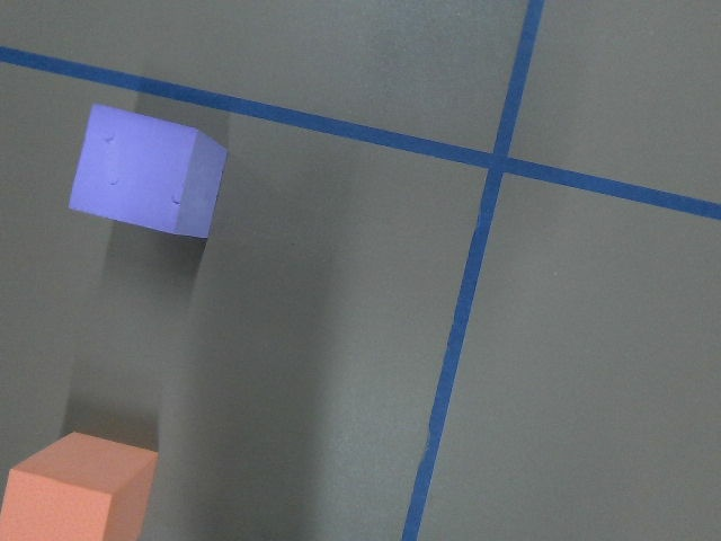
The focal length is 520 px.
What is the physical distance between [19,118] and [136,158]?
13.0 centimetres

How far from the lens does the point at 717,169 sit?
34.1 cm

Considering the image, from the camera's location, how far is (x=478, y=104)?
13.53 inches

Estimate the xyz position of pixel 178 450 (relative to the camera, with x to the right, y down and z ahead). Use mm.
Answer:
(-124, 123, 353)

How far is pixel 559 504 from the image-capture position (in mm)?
348

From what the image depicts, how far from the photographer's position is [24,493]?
11.42 inches

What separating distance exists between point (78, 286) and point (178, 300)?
0.069 metres

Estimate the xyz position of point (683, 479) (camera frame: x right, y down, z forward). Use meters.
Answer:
(0.216, 0.141, 0.346)

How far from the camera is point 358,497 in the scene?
1.152ft

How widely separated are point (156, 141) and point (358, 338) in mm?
173

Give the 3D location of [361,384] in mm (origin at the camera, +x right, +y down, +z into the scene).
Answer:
(0, 78, 349)

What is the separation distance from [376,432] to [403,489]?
4.3 cm

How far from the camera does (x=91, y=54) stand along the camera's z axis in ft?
1.142

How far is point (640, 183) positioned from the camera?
1.124 ft

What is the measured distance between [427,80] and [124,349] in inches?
10.72

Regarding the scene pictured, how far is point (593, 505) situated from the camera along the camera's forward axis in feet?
1.141

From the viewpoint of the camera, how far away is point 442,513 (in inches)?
13.79

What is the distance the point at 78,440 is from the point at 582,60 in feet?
1.368
